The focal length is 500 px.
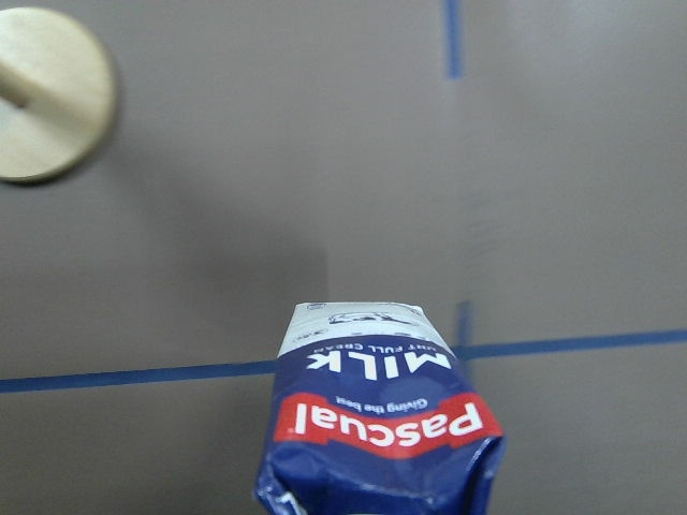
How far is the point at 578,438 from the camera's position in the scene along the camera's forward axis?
37.1cm

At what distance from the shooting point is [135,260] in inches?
14.17

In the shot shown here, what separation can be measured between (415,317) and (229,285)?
181mm

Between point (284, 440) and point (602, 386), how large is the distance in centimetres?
31.5

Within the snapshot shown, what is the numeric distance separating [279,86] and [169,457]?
0.280m

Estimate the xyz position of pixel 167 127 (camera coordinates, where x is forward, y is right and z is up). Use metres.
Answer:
(0.362, -0.128, 0.097)

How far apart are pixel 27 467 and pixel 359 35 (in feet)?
1.289

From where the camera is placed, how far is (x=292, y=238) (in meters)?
0.365

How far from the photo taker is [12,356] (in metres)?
0.355

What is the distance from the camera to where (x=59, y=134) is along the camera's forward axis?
349 mm

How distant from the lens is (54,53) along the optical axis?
0.348 m

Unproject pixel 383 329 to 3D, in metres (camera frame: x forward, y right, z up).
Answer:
(0.200, 0.016, -0.028)

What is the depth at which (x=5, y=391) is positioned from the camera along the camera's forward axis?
0.355 metres

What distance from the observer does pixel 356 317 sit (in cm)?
21.3

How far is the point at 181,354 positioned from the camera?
360mm

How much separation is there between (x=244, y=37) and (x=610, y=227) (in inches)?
12.03

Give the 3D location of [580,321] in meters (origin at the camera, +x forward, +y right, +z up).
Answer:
(0.372, 0.176, -0.045)

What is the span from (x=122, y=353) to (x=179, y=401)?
0.176 feet
